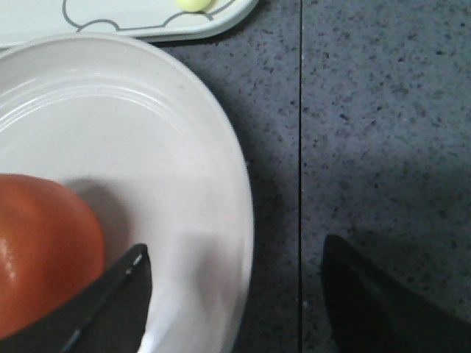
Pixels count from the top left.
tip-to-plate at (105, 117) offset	2.7 in left, 1.2 in up, 3.2 in forward
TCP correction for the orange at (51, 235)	2.5 in left, 0.3 in up
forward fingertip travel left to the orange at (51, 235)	0.3 in
